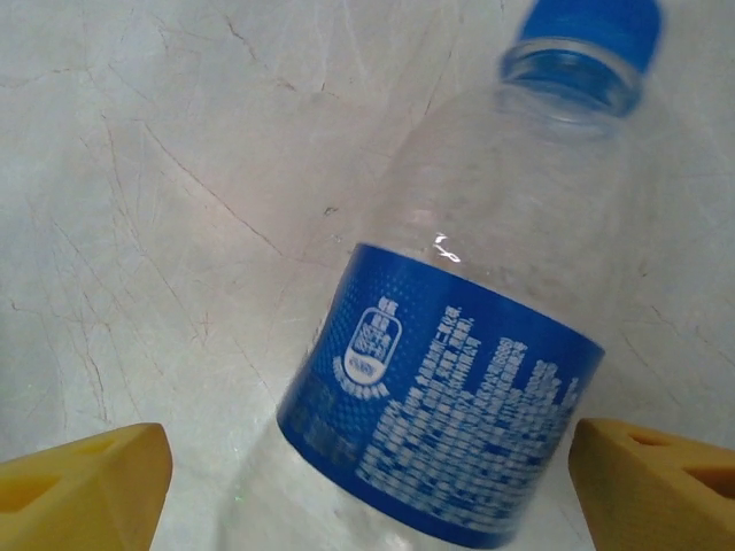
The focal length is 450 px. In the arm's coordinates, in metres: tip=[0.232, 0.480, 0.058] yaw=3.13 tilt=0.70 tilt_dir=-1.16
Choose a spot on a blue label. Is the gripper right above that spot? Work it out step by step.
Blue label: pixel (434, 393)
Spot straight below the gripper: (369, 447)
Gap right in the image ≈ 0.017 m
Gap up in the image ≈ 0.012 m
Image right, in the arm's axes = (cos(yaw), sin(yaw)) = (cos(3.13), sin(3.13)) = (-1.000, 0.012)
Image up, in the arm's axes = (-sin(yaw), cos(yaw)) = (-0.012, -1.000)
Move = gap right × image right + gap up × image up = 0.017 × (-1.000, 0.012) + 0.012 × (-0.012, -1.000) = (-0.017, -0.012) m
Goal = tip + move = (0.232, 0.480) + (-0.017, -0.012) = (0.215, 0.468) m
Length of the move = √((-0.017)² + (-0.012)²) = 0.021 m
Lined up (within 0.02 m)? 0.021 ≥ 0.02, so no
